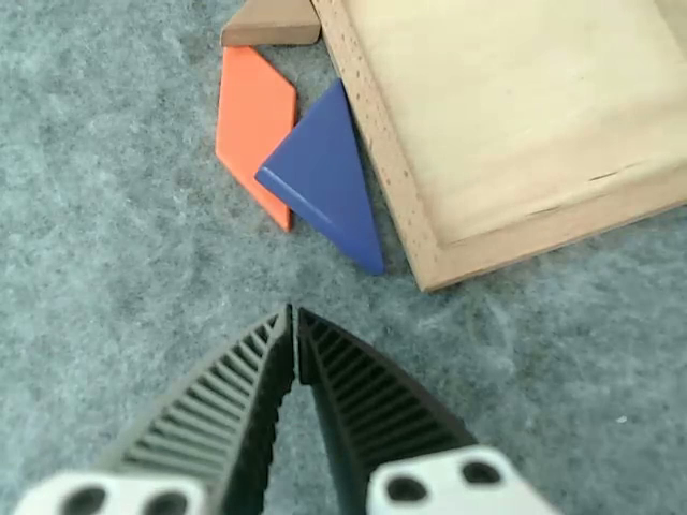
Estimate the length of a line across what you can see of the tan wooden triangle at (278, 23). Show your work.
Real size ~ 2.9 cm
Edge pixels: (227, 23), (320, 23)
Size in pixels = 320 - 227 = 93 px
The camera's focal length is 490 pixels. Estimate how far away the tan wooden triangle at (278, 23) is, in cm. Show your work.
Distance = focal length * real size / size in pixels = 490 * 2.9 / 93 = 15.3 cm
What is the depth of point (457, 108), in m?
0.143
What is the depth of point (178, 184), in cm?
14.7
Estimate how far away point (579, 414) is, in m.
0.131
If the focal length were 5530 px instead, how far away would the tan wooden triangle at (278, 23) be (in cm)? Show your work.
Distance = focal length * real size / size in pixels = 5530 * 2.9 / 93 = 172.4 cm
